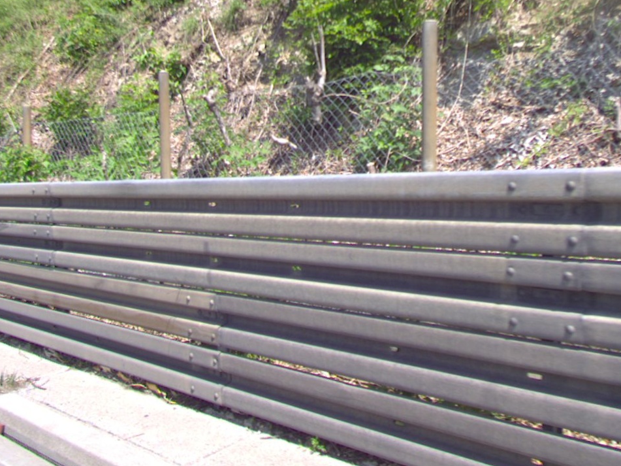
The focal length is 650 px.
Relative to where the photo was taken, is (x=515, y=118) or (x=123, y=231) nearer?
(x=123, y=231)

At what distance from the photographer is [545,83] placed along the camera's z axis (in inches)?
228

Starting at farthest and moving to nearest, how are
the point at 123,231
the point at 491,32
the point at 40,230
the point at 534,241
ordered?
the point at 491,32 → the point at 40,230 → the point at 123,231 → the point at 534,241

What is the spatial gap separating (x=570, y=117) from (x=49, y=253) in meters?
4.38

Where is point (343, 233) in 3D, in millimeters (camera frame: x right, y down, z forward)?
(151, -4, 2994)

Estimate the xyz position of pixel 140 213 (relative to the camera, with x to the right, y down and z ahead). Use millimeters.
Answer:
(-1076, -124, 4129)

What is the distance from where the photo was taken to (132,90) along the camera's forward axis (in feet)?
29.9

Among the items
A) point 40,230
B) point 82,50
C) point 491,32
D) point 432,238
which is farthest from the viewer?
point 82,50

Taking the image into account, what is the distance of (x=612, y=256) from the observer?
2300mm

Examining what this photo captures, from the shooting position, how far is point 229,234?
3.60 meters

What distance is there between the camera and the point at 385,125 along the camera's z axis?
6.04 meters

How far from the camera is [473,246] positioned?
258 centimetres

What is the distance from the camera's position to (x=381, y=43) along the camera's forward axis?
21.9ft

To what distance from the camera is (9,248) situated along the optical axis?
216 inches

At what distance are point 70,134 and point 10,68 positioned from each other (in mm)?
6490

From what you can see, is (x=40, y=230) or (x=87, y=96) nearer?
(x=40, y=230)

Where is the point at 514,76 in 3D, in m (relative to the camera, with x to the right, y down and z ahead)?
(1.97, -1.47, 6.15)

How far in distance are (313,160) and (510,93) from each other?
2.11 meters

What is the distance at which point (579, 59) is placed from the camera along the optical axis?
567 cm

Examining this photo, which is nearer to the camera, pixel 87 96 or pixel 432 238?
pixel 432 238

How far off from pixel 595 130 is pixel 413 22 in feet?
9.09

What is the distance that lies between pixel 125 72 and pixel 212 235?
7991mm

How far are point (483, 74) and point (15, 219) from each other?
4.47 metres
